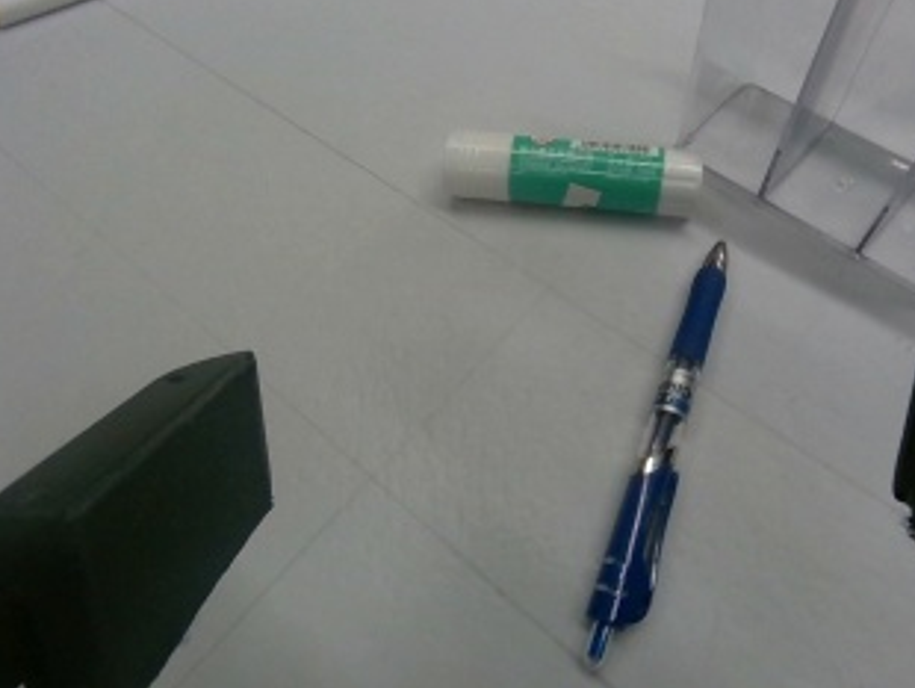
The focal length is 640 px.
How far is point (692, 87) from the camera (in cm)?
25.6
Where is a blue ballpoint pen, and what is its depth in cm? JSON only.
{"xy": [656, 473], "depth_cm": 19.2}
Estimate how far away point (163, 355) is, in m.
0.233
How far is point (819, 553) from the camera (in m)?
0.190
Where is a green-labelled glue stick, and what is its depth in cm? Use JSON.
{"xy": [574, 172], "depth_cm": 23.8}
